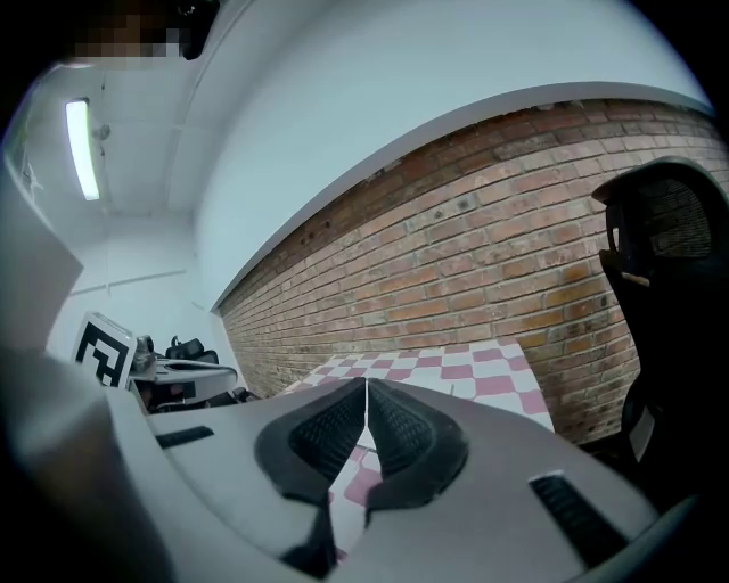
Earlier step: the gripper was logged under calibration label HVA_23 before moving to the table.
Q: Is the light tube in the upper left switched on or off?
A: Switched on
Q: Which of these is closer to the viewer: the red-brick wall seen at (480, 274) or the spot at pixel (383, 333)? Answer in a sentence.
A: Between the red-brick wall seen at (480, 274) and the spot at pixel (383, 333), the one more in the foreground is the red-brick wall seen at (480, 274).
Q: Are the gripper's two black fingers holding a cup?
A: No, there is no cup between the fingers.
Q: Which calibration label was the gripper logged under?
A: HVA_23
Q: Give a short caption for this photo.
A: Gripper over a checked tabletop by a brick wall
